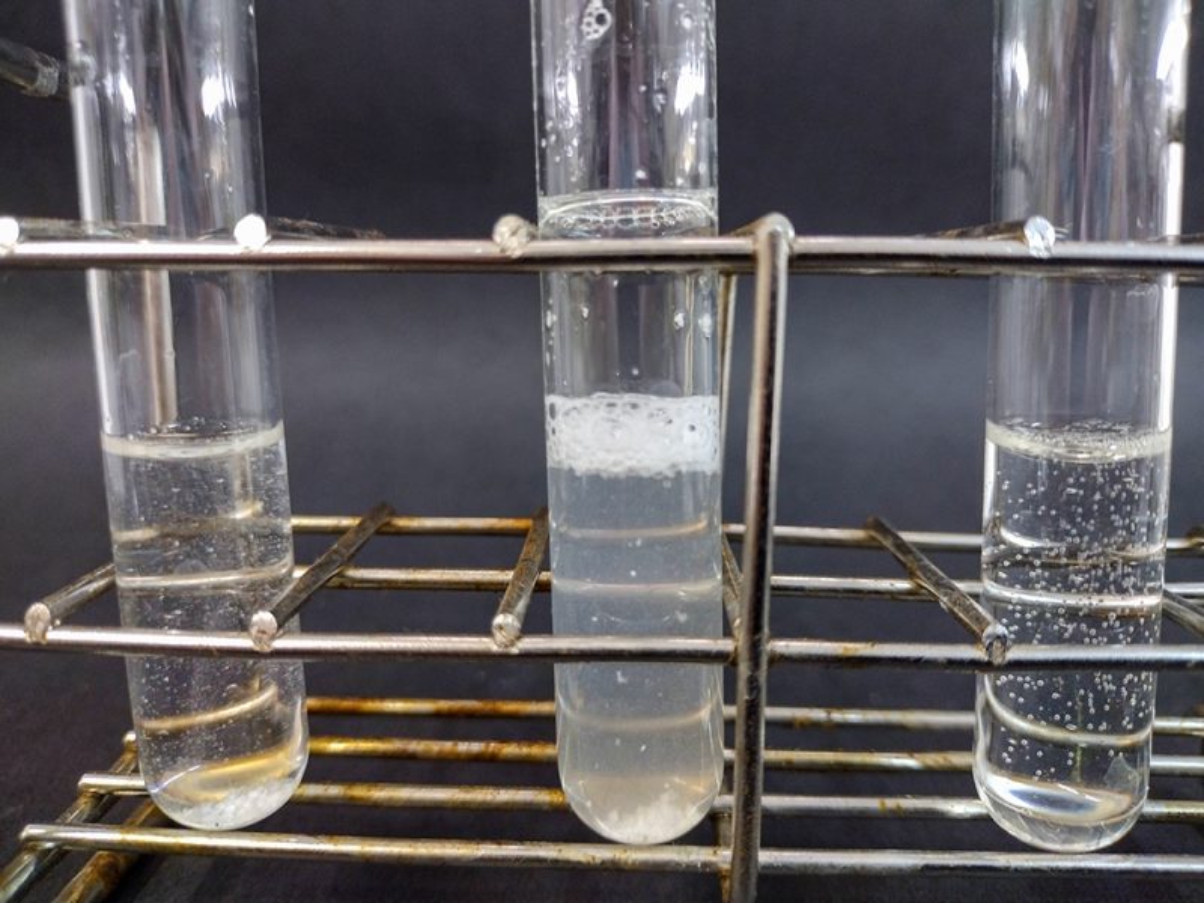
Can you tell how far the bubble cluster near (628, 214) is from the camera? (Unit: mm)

159mm.

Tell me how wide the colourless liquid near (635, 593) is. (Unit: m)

That'd be about 0.016m.

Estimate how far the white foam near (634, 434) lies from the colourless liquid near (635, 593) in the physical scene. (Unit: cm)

It's about 1.5cm.

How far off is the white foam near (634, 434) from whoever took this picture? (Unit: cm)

The camera is 15.9cm from the white foam near (634, 434).

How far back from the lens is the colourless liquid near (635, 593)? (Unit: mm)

Looks like 162mm.

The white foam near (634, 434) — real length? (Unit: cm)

It's about 1.6cm long.

